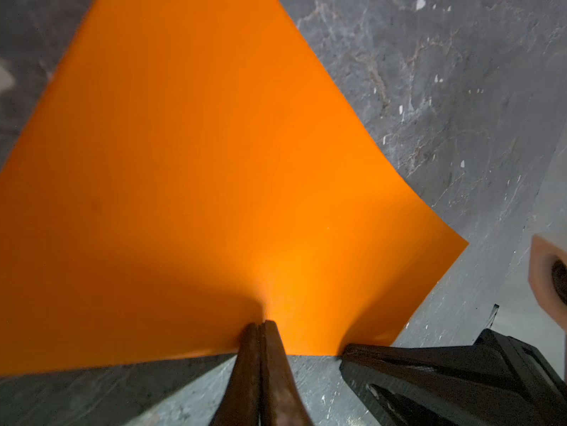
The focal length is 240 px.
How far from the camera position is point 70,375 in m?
0.06

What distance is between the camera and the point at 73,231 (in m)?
0.05

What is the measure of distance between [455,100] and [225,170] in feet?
0.49

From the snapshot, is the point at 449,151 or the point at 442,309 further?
the point at 442,309

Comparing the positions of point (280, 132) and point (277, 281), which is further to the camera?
point (277, 281)

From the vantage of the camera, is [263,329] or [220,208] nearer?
[220,208]

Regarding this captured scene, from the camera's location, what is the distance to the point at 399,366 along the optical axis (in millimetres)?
137

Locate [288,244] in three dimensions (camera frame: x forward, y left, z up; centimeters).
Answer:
(9.4, -0.1, -1.1)

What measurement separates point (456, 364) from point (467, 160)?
13.0cm

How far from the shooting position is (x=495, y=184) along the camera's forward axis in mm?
260

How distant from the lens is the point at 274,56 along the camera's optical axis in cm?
6.7

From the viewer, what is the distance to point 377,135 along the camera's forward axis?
0.359ft

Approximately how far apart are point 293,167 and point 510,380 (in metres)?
0.15

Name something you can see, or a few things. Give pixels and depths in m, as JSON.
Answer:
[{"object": "sheet", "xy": [197, 184], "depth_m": 0.064}]

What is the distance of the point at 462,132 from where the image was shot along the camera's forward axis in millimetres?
168

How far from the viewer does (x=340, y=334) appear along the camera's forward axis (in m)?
0.14

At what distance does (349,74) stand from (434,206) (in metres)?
0.13

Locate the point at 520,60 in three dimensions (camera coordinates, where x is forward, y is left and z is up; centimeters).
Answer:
(19.5, -17.9, 10.9)
